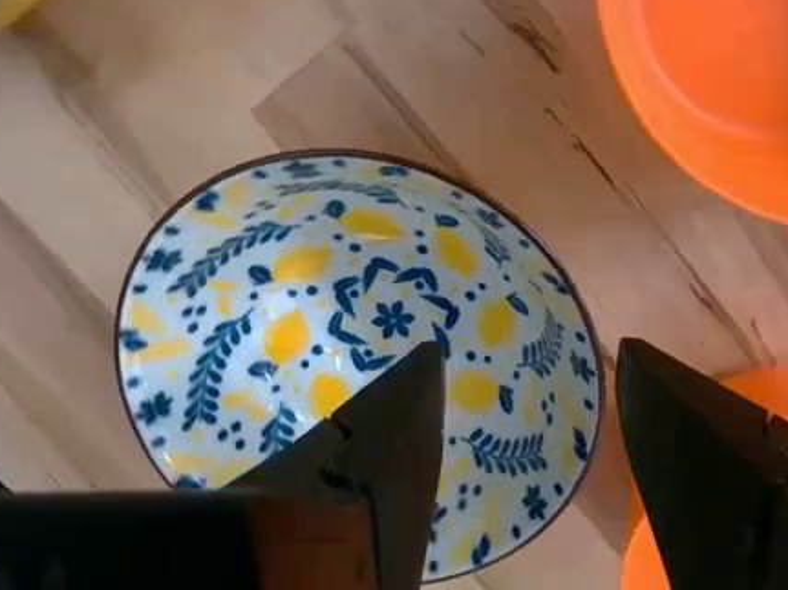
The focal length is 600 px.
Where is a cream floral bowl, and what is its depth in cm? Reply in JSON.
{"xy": [330, 260], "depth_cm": 18.1}
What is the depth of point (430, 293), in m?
0.185
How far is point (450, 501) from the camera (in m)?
0.183
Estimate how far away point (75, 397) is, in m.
0.221
